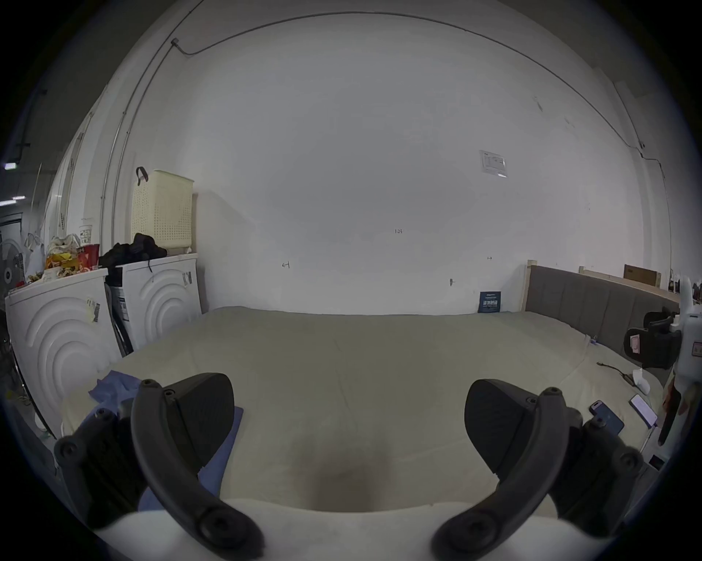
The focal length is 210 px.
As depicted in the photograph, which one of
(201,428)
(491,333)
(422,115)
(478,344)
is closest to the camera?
(201,428)

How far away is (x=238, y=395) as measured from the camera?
432mm

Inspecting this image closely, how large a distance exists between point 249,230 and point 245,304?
466 millimetres

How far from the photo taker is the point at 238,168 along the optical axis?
1.067 metres

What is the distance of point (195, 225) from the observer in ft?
3.751

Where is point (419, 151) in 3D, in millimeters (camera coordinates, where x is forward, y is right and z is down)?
(1018, 401, -759)

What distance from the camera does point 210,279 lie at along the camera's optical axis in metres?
1.202

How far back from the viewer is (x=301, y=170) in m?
1.064

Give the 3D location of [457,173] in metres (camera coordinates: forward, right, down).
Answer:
(1.031, 0.634, -0.646)

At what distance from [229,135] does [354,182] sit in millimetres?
953

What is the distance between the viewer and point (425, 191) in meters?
1.062

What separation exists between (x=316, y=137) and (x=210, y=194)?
79.0cm

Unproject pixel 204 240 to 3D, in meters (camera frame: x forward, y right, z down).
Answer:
(1.158, -0.989, -0.279)

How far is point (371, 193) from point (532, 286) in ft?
3.844

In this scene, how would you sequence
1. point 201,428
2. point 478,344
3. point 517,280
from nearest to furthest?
point 201,428 → point 478,344 → point 517,280

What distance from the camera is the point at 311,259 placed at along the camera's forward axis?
115.1 centimetres

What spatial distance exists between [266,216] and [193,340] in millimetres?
784

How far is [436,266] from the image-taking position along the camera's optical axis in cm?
112.9

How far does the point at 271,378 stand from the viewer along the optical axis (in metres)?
0.520

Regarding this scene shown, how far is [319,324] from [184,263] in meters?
0.867

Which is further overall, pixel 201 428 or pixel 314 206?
pixel 314 206

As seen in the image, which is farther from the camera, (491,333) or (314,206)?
(314,206)
